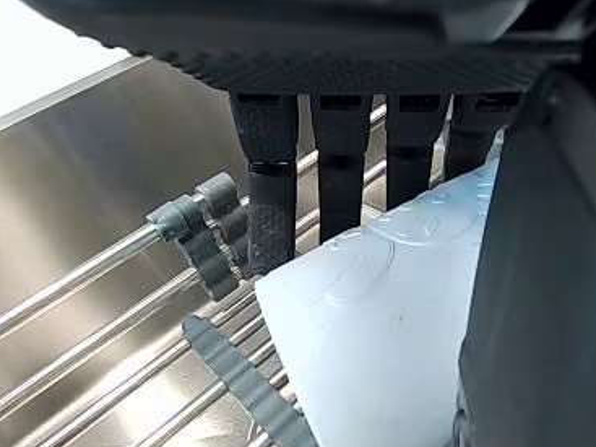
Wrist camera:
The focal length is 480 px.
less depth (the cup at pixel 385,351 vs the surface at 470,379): surface at 470,379
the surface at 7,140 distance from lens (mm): 302
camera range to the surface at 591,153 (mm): 43
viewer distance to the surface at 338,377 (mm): 90
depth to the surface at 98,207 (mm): 333
